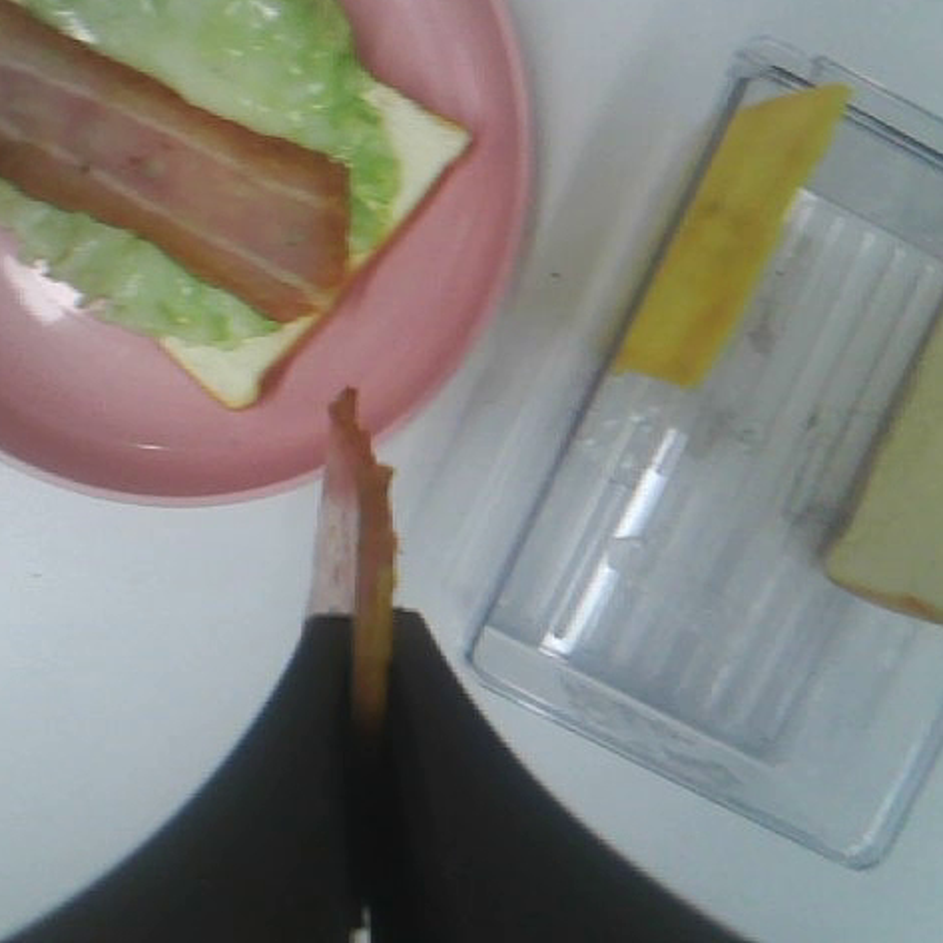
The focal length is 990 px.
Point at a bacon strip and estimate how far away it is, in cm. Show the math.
Position in the image: (248, 206)
Edge pixels: (94, 215), (161, 84)
Span in pixels = √((161 − 94)² + (215 − 84)²) = 147 px
Actual span ≈ 4.1 cm
Depth = focal length × actual span ÷ span in pixels = 990 × 4.1 ÷ 147 = 27.6 cm
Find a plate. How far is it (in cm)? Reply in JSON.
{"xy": [56, 389], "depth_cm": 30.4}
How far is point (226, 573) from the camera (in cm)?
31.9
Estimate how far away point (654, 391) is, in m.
0.320
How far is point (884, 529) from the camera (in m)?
0.304
